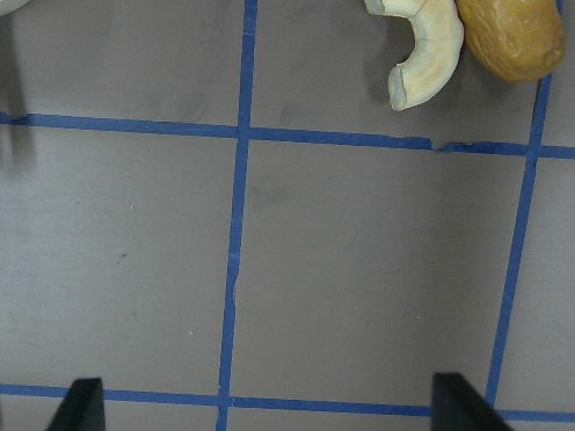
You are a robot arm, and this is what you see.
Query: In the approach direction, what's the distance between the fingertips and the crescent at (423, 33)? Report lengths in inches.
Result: 10.2 in
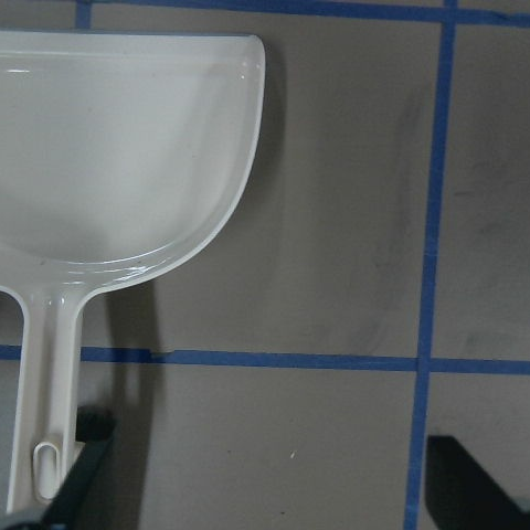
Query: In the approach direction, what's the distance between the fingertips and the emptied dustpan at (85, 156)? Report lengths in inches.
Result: 7.5 in
